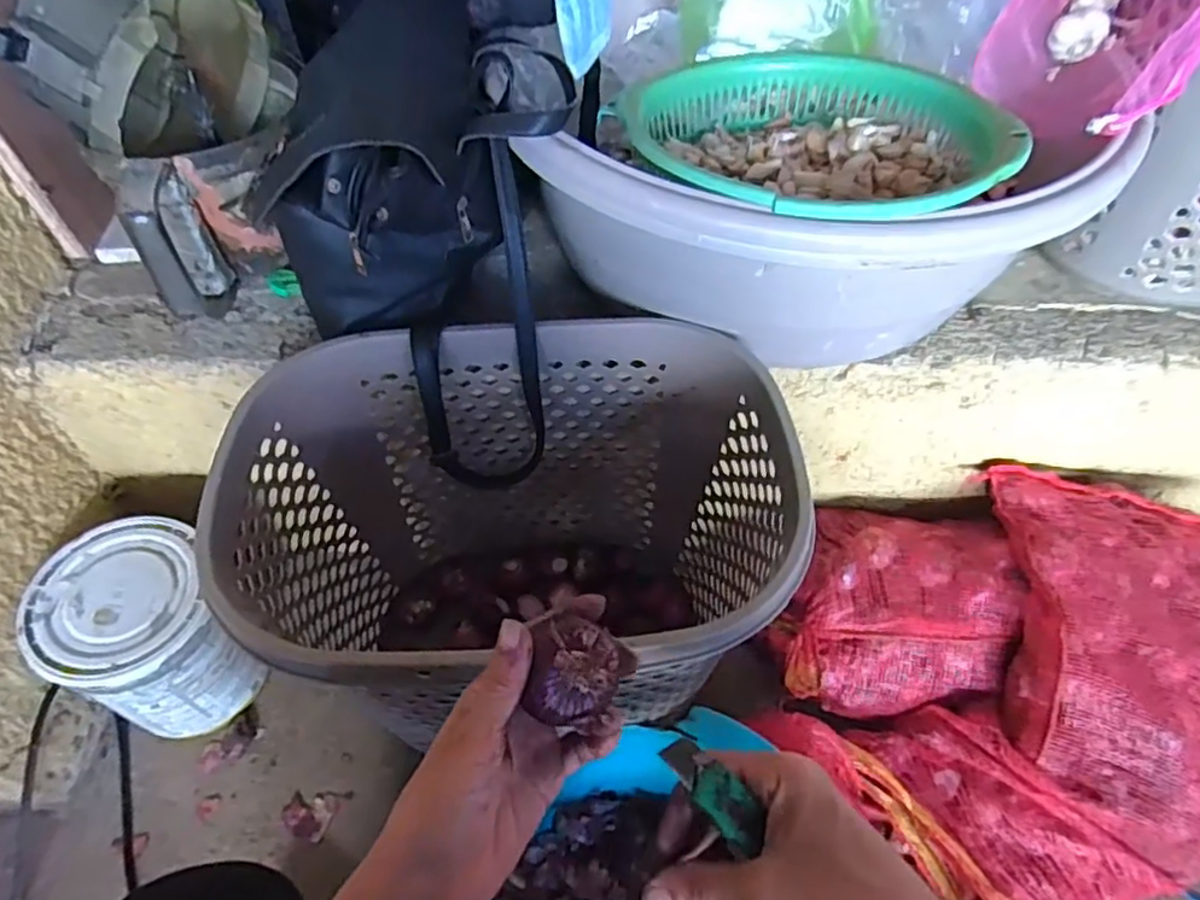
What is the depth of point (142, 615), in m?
0.688
